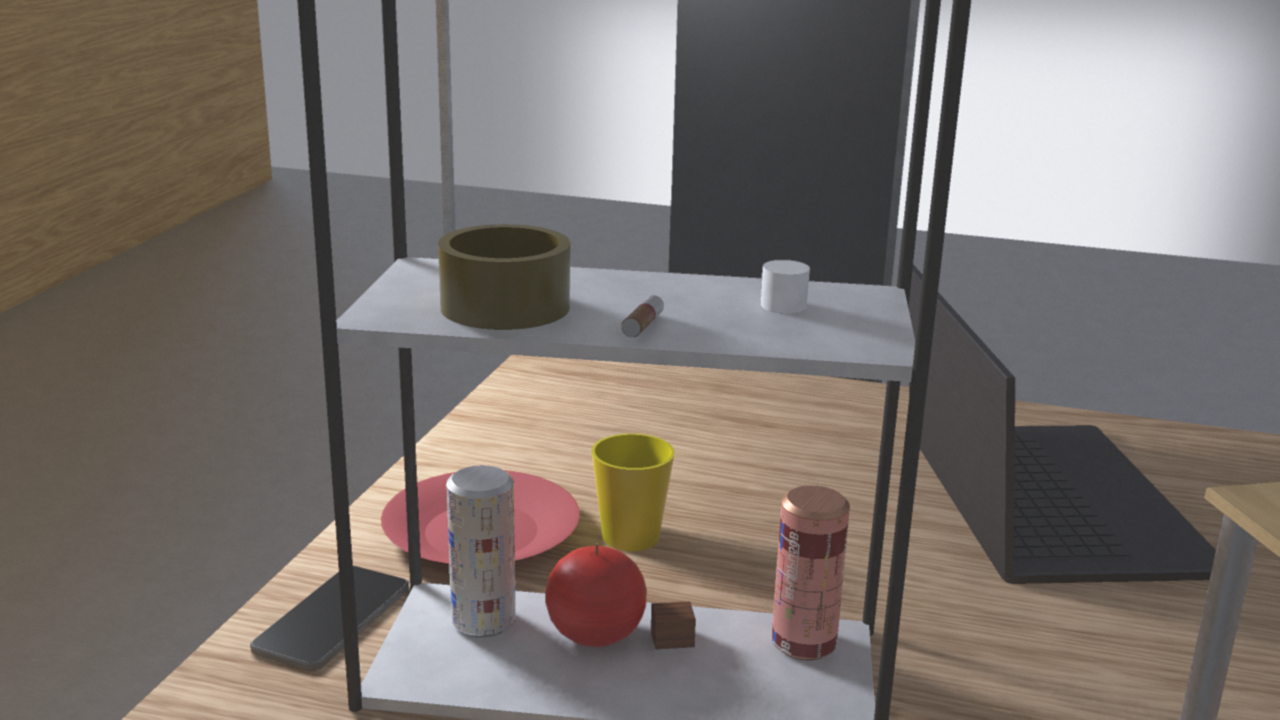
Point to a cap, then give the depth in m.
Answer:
[785,286], 0.906 m

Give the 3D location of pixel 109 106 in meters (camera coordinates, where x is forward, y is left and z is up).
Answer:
(4.595, 1.892, 0.904)

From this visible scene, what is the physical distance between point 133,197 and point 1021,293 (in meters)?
3.266

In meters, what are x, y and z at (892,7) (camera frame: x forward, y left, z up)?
(2.497, -0.489, 0.683)

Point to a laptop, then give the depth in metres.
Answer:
[1057,481], 1.333 metres

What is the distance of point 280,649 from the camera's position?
1.033 m

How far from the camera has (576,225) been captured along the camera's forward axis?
206.56 inches

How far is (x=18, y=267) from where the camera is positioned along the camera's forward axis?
420.0 centimetres

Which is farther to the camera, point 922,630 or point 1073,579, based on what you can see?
point 1073,579

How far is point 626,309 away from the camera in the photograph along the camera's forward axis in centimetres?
91.4

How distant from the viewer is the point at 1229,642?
2.409 feet

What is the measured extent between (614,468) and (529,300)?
1.093 ft

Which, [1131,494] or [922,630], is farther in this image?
[1131,494]

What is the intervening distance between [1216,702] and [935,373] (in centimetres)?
59.8

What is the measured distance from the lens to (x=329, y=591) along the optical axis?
1.114 metres

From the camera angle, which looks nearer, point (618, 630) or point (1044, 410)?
point (618, 630)

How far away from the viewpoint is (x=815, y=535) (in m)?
0.985

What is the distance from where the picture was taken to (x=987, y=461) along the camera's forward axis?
117.2 centimetres

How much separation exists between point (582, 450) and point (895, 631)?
0.573 metres
